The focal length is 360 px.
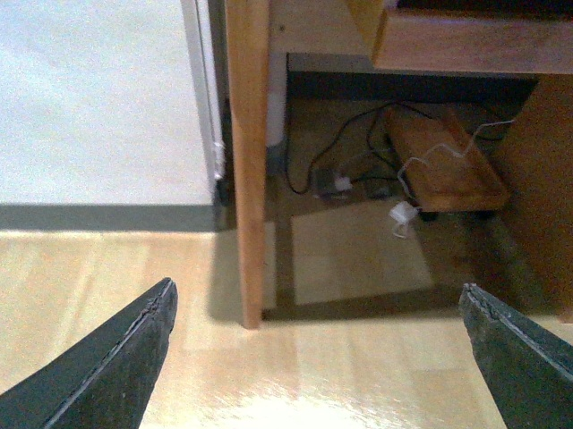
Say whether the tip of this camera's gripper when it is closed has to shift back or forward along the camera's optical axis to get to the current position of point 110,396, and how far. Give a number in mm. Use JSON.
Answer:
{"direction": "back", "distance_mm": 31}

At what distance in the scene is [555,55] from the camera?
1.055ft

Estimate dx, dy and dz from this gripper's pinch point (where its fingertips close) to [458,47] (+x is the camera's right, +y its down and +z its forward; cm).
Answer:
(14.5, -17.5, 21.4)

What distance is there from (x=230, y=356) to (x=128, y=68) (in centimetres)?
60.3

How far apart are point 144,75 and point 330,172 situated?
26.35 inches

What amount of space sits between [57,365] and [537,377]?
9.7 cm

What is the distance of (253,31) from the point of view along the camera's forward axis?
1.060 feet

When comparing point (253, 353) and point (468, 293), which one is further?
point (253, 353)

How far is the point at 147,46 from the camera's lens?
613mm

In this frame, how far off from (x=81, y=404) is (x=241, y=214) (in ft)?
1.511

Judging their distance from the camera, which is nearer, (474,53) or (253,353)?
(474,53)

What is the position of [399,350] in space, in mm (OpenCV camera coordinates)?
(253, 292, 790)

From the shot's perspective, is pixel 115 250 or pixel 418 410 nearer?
pixel 418 410

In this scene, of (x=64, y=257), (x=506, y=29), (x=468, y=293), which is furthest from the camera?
(x=64, y=257)

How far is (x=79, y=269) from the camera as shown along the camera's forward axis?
88.7cm

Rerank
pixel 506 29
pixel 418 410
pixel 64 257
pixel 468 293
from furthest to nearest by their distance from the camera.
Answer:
pixel 64 257
pixel 418 410
pixel 506 29
pixel 468 293

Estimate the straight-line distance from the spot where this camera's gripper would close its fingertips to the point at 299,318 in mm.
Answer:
760

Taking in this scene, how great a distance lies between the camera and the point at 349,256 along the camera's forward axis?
0.958 metres

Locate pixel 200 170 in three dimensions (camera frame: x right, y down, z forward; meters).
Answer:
(-0.200, -0.115, 0.830)

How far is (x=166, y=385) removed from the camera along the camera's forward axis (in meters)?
0.716

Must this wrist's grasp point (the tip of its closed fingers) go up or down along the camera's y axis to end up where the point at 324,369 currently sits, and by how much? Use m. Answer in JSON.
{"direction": "down", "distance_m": 0.297}

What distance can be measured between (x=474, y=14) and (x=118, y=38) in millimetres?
549

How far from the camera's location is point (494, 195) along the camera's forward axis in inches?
40.67

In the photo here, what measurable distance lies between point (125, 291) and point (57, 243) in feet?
0.832

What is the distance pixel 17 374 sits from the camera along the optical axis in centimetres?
72.1

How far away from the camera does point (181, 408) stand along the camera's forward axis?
0.689 m

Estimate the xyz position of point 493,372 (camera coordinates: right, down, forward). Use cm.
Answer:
(5.1, 3.8, 8.7)
